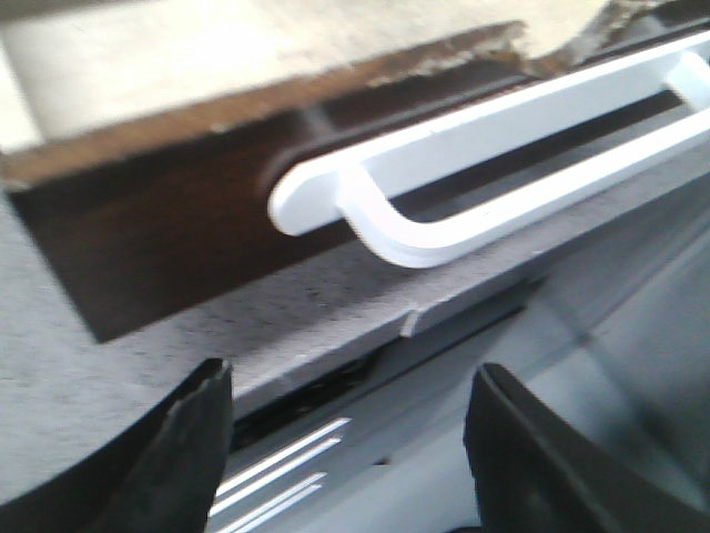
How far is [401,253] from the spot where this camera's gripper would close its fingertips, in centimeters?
4.4

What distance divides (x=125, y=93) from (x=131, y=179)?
120 millimetres

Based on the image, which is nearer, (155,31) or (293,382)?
(155,31)

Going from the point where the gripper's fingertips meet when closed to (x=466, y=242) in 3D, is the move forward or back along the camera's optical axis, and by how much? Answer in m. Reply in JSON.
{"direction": "forward", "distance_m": 0.033}

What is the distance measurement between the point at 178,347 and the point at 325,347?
7.7cm

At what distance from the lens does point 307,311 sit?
12.09 inches

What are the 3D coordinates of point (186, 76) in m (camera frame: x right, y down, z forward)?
(-0.070, -0.070, 0.230)

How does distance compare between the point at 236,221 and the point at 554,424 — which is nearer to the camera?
the point at 554,424

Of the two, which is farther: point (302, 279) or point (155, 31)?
point (302, 279)

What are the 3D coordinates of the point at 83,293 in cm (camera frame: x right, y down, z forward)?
(-6.9, 1.2, 13.9)

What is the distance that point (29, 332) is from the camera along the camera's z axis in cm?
27.6

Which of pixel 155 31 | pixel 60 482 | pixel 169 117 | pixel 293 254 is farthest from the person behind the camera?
pixel 155 31

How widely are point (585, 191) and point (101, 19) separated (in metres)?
0.205

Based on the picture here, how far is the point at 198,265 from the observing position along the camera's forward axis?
6.10 inches

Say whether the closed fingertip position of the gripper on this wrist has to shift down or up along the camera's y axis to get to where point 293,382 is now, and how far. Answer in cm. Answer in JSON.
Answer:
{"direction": "down", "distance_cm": 4.4}

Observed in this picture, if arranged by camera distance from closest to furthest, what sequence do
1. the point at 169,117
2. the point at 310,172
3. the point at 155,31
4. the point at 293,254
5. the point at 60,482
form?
1. the point at 60,482
2. the point at 169,117
3. the point at 310,172
4. the point at 293,254
5. the point at 155,31

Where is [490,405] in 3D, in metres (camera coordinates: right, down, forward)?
(0.025, 0.030, 0.101)

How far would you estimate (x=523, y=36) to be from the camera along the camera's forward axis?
154mm

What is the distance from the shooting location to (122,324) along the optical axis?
0.526 ft

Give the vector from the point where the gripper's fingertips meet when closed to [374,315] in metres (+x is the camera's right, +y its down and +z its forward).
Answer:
(0.011, 0.008, 0.196)

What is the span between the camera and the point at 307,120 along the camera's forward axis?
0.131 m

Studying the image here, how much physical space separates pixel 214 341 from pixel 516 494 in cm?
22.3

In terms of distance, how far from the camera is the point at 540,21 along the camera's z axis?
0.294m

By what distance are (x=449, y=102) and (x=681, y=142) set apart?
0.297ft

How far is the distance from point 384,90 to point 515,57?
4.5 centimetres

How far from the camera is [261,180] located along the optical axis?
0.457 feet

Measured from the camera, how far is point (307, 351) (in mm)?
295
